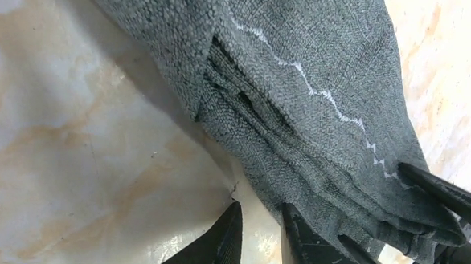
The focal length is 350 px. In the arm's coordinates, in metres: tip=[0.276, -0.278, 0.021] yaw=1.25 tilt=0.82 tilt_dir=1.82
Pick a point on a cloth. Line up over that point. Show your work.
Cloth: pixel (270, 44)
Going straight down, the gripper lands at: (246, 203)
Gap right in the picture ≈ 0.001 m
Gap up in the picture ≈ 0.069 m
Picture right, in the arm's axes = (cos(yaw), sin(yaw)) = (cos(1.25), sin(1.25)) = (0.315, 0.949)
Picture up, in the arm's axes = (-sin(yaw), cos(yaw)) = (-0.949, 0.315)
Move = gap right × picture right + gap up × picture up = 0.001 × (0.315, 0.949) + 0.069 × (-0.949, 0.315) = (-0.065, 0.023) m
Goal = tip + move = (0.276, -0.278) + (-0.065, 0.023) = (0.211, -0.255) m
Length of the move = √((-0.065)² + 0.023²) = 0.069 m
Already lined up (within 0.02 m)? 0.069 ≥ 0.02, so no
